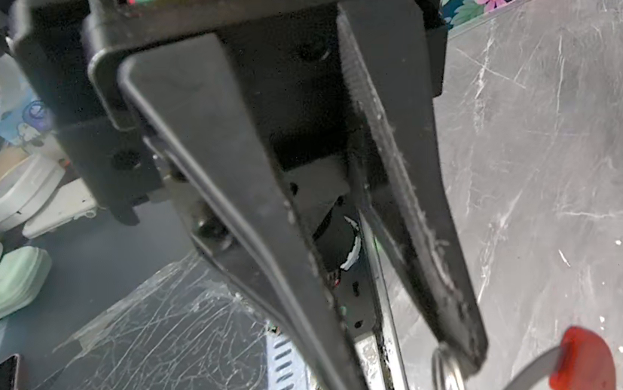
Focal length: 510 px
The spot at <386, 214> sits 0.127m from the camera.
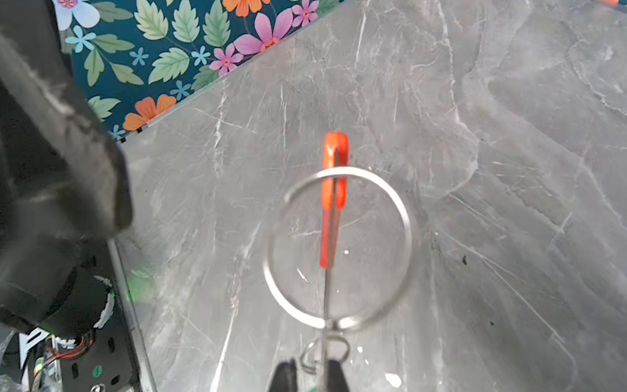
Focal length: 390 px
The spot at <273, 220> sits 0.460m from the camera.
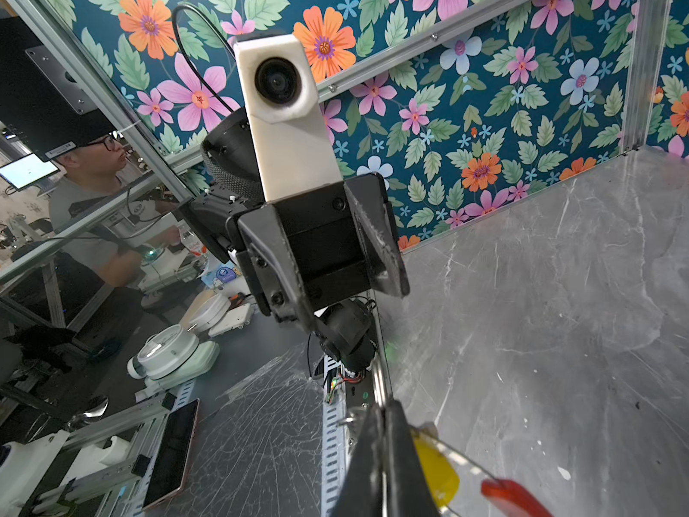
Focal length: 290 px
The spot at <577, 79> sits 0.571m from the camera.
